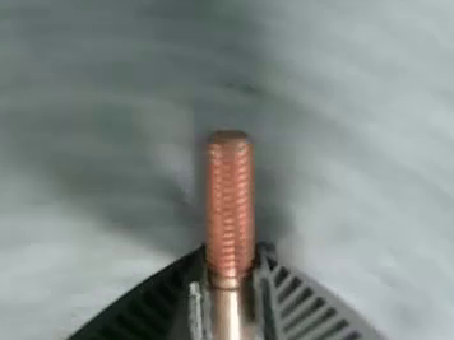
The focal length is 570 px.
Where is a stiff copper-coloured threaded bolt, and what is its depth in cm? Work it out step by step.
Position in the image: (230, 159)
Opposite edges: (230, 131), (230, 287)
Size in pixels = 287 - 131 = 156 px
Real size ≈ 3.2 cm
Depth = focal length * real size / size in pixels = 570 * 3.2 / 156 = 11.7 cm
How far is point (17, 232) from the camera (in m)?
0.123
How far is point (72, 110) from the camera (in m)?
0.112
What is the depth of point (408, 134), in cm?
11.2
